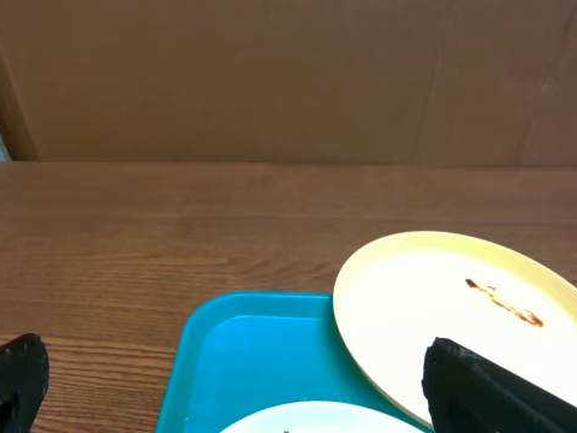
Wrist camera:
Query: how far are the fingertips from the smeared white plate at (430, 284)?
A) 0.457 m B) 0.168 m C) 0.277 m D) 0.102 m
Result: C
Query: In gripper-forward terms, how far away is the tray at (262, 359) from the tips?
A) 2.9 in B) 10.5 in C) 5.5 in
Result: C
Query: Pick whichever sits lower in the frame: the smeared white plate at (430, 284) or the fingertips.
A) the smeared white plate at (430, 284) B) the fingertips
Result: B
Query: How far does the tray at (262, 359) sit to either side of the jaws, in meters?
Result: right: 0.019 m
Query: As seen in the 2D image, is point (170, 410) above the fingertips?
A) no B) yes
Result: A
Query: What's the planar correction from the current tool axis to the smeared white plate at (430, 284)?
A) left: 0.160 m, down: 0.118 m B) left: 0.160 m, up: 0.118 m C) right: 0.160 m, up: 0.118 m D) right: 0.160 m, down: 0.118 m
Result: D
